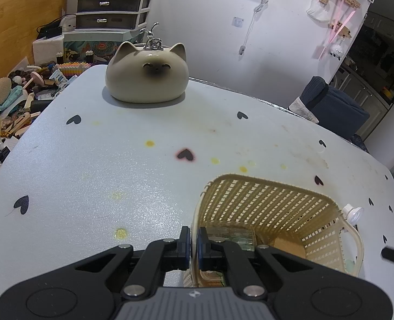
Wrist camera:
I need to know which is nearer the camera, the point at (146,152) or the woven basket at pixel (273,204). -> the woven basket at pixel (273,204)
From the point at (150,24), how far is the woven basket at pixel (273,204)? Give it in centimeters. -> 114.1 centimeters
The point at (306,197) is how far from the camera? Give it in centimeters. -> 21.0 centimeters
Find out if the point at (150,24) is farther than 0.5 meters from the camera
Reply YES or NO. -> YES
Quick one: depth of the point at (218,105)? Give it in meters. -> 0.462 meters
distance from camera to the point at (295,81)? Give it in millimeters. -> 1084 millimeters
